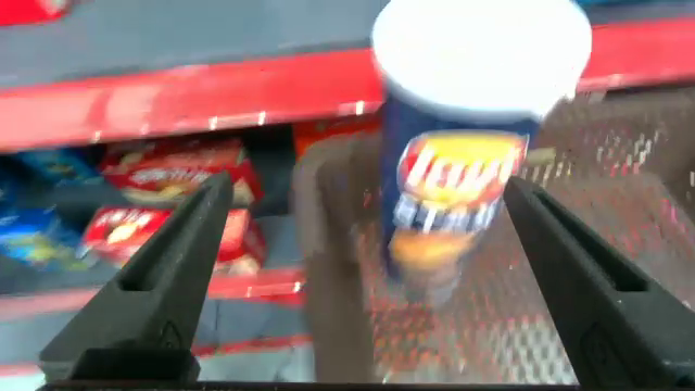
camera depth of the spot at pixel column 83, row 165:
64.0 centimetres
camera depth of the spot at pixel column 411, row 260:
25.7 centimetres
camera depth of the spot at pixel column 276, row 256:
64.4 centimetres
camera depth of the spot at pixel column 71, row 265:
58.2 centimetres
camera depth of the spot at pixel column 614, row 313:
7.4 centimetres
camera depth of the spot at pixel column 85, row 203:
64.9 centimetres
